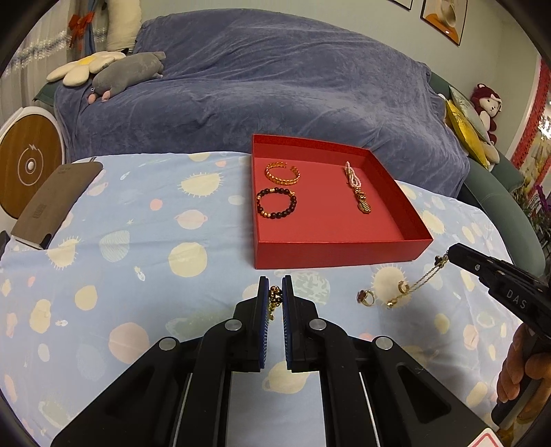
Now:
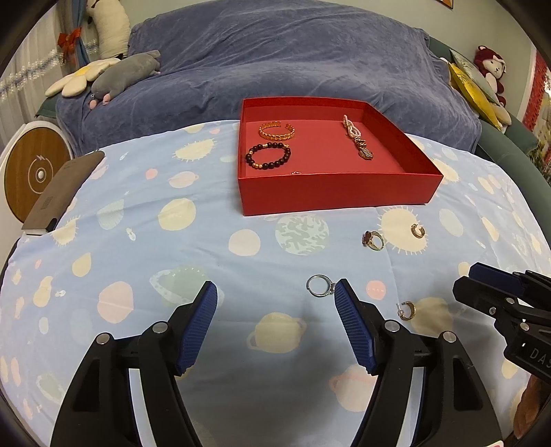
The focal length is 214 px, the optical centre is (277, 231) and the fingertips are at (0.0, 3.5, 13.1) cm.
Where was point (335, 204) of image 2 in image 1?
[336, 262]
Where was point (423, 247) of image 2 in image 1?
[406, 302]
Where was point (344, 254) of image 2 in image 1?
[342, 310]
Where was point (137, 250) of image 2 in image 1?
[148, 293]
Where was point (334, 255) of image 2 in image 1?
[333, 310]
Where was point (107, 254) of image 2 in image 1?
[114, 291]
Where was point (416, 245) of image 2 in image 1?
[401, 301]
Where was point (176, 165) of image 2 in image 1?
[182, 199]
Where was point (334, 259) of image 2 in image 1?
[333, 314]
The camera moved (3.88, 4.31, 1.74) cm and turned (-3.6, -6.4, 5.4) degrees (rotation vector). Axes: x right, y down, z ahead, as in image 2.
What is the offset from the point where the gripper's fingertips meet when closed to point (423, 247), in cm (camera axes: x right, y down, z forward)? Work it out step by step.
In image 1: (406, 302)
Lens distortion: too large to triangulate
Depth by eye ≈ 19.6 cm
Right of the camera ≈ 16.2 cm
Down from the camera ≈ 1.8 cm
From the fingertips = (right, down, depth) - fingertips = (16.2, 1.8, 19.6) - (0.0, 3.5, 13.1) = (16.2, -1.7, 6.5) cm
Between the fingers? no
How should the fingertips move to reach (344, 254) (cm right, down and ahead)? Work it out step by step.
In image 1: (342, 310)
Lens distortion: too large to triangulate
Depth by eye ≈ 19.1 cm
Right of the camera ≈ 6.3 cm
Down from the camera ≈ 2.2 cm
From the fingertips = (right, down, depth) - fingertips = (6.3, 2.2, 19.1) - (0.0, 3.5, 13.1) = (6.3, -1.3, 6.0) cm
Between the fingers? no
